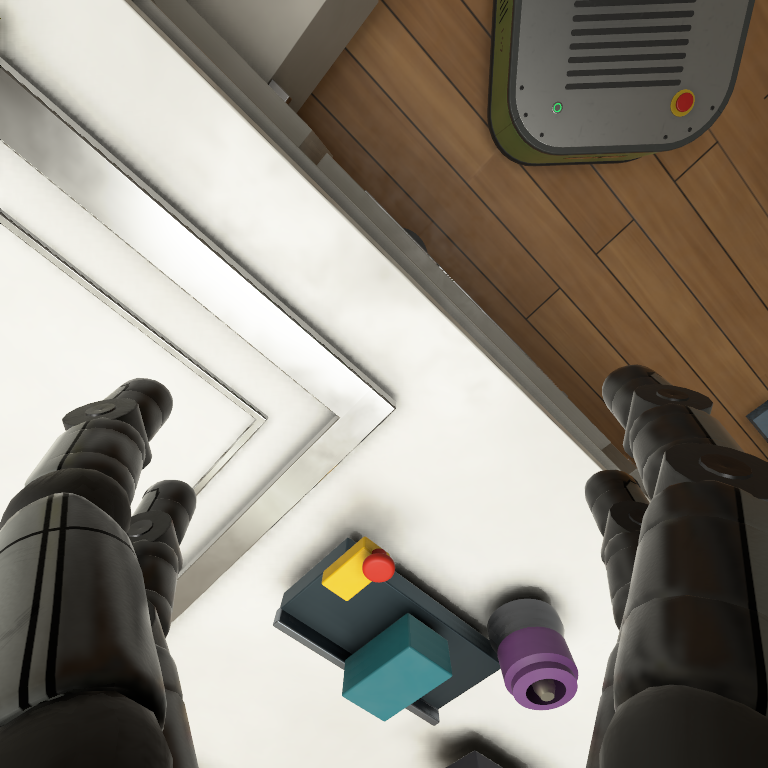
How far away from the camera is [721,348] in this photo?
1295mm

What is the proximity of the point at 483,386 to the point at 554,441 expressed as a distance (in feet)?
0.29

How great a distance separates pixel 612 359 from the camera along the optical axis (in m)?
1.31

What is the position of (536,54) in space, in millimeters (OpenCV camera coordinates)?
(301, -651, 818)

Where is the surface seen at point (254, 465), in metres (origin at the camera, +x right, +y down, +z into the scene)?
(-0.120, 0.076, 0.385)

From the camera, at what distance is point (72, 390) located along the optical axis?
35.8cm

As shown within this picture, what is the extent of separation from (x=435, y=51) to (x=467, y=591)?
1.19 meters

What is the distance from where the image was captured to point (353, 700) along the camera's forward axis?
0.38 meters

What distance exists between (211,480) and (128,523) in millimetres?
338

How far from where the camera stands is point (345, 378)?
1.089ft

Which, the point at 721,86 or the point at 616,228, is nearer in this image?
the point at 721,86

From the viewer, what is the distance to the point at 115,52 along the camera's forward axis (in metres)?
0.27

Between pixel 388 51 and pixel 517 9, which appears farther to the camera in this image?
pixel 388 51

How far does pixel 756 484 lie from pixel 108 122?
1.265 ft

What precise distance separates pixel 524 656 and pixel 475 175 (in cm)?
110.9

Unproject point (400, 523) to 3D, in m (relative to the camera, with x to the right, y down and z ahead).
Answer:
(0.016, 0.138, 0.409)

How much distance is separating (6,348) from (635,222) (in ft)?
4.51

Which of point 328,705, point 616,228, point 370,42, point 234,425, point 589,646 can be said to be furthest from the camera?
point 616,228

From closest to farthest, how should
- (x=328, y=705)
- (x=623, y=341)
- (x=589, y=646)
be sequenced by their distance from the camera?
(x=589, y=646)
(x=328, y=705)
(x=623, y=341)

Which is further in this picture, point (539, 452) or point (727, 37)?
point (727, 37)

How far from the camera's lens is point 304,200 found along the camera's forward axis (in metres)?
0.30

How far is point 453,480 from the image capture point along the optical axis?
1.281 ft

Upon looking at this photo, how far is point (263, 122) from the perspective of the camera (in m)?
0.34
